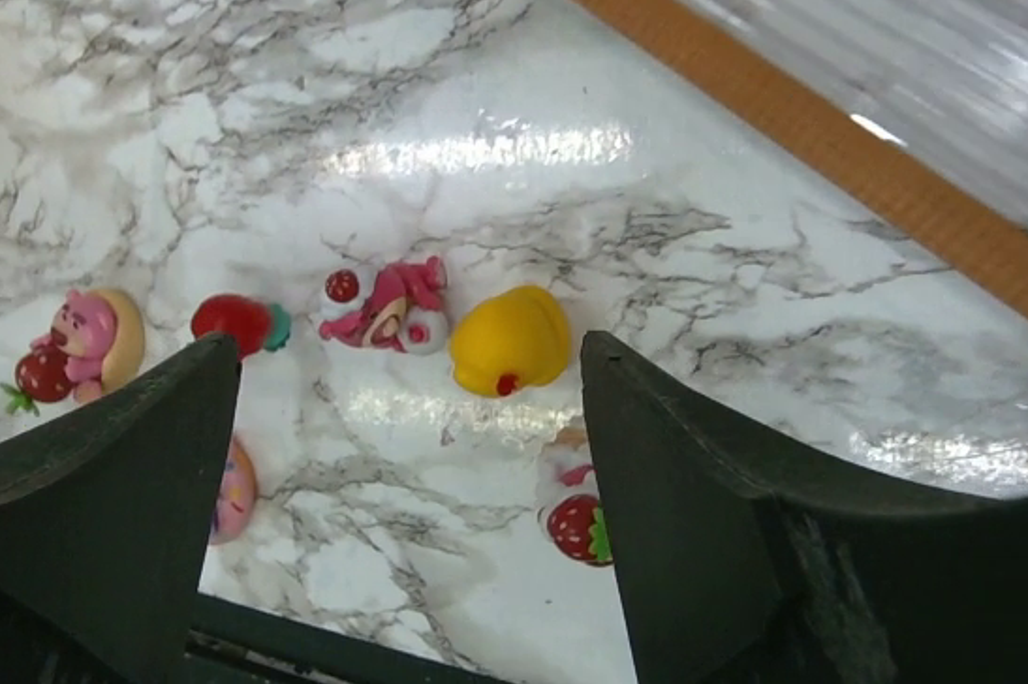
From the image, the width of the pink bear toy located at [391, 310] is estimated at 3.3 cm.
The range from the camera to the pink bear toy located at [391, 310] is 29.8 cm.
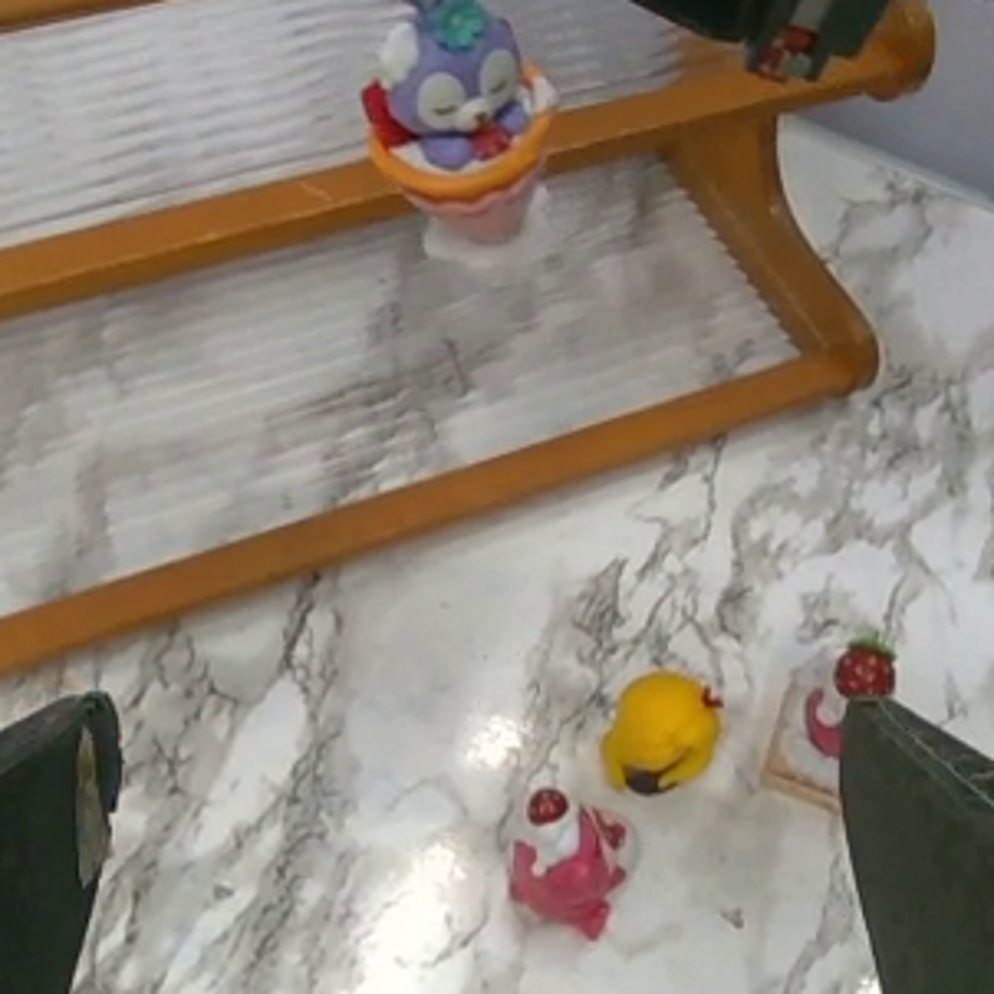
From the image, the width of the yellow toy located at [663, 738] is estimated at 3.6 cm.
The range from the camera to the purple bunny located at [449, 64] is 32.5 cm.
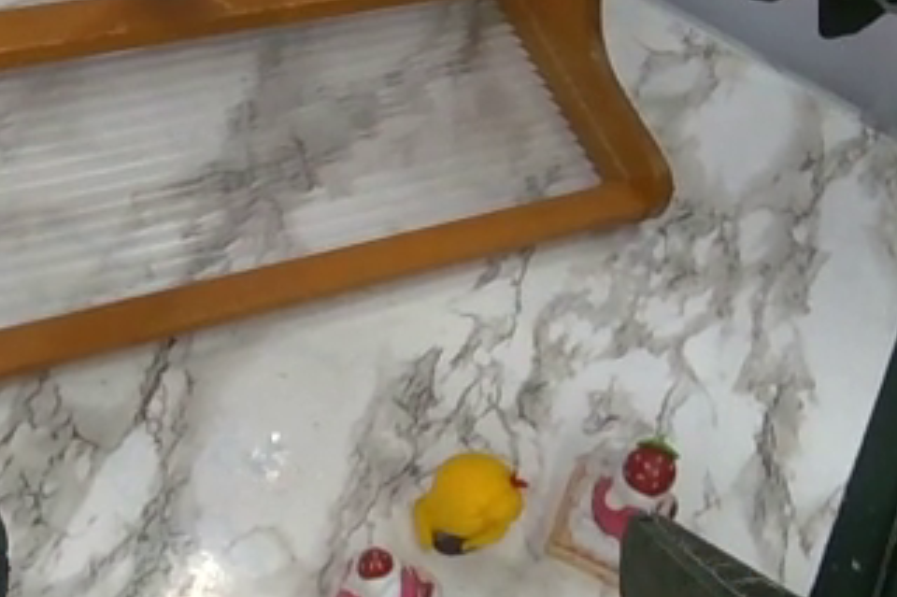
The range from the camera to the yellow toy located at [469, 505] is 44.1 cm.
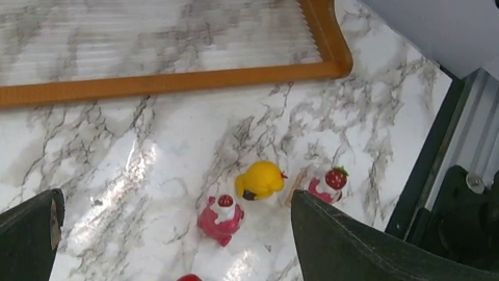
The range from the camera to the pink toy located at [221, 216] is 37.0 cm.
